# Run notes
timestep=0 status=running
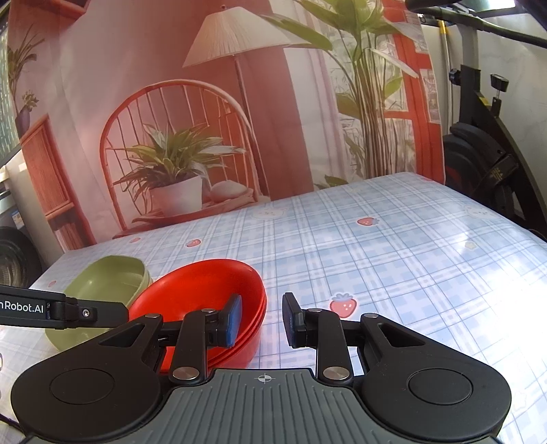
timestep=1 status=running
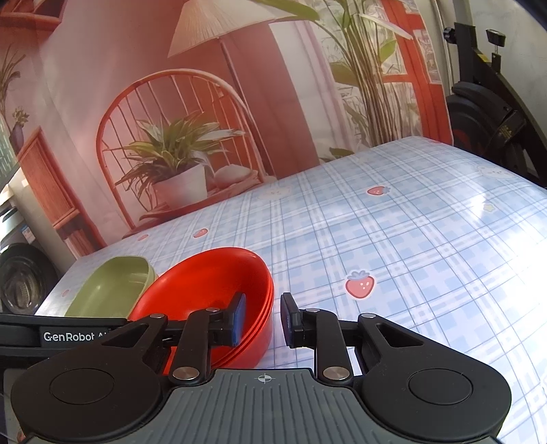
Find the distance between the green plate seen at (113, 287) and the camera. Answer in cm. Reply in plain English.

Seen from the camera, the green plate seen at (113, 287) lies at a depth of 29.6 cm.

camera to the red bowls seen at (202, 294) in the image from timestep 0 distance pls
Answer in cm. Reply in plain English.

From where the picture was taken, the red bowls seen at (202, 294) in the image from timestep 0 is about 19.8 cm away.

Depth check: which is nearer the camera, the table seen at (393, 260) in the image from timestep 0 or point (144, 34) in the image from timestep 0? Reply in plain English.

In the depth comparison of the table seen at (393, 260) in the image from timestep 0 and point (144, 34) in the image from timestep 0, the closer one is the table seen at (393, 260) in the image from timestep 0.

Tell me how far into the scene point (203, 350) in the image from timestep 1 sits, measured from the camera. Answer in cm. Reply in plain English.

The photo places point (203, 350) in the image from timestep 1 at a depth of 6.7 cm.

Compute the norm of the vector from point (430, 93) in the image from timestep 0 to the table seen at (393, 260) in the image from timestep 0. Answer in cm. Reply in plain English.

distance from point (430, 93) in the image from timestep 0 to the table seen at (393, 260) in the image from timestep 0 is roughly 54.1 cm

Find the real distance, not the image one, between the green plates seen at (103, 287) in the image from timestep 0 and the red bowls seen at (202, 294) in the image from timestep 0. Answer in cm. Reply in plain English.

The distance of the green plates seen at (103, 287) in the image from timestep 0 from the red bowls seen at (202, 294) in the image from timestep 0 is about 19.5 cm.

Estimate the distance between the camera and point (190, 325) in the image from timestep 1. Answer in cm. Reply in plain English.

The depth of point (190, 325) in the image from timestep 1 is 8.2 cm.

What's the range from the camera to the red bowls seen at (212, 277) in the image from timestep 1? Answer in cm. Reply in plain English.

The red bowls seen at (212, 277) in the image from timestep 1 sits 19.1 cm from the camera.

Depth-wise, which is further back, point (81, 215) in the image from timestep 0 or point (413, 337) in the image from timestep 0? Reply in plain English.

Given point (81, 215) in the image from timestep 0 and point (413, 337) in the image from timestep 0, the farther one from the lens is point (81, 215) in the image from timestep 0.

